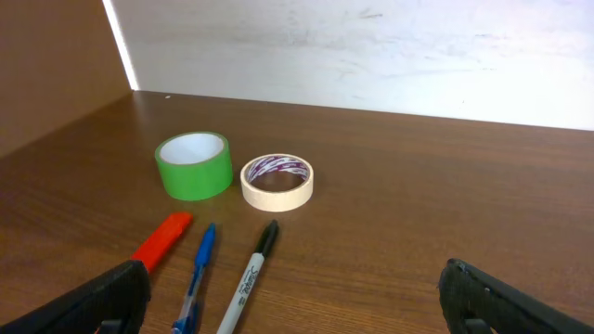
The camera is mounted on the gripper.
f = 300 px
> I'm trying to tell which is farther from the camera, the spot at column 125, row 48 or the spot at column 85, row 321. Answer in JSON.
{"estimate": "spot at column 125, row 48"}
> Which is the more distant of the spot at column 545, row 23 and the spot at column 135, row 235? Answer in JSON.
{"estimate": "spot at column 545, row 23"}
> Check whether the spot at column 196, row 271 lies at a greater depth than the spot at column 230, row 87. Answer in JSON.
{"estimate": false}
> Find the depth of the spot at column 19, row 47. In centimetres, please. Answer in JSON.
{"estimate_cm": 46.5}
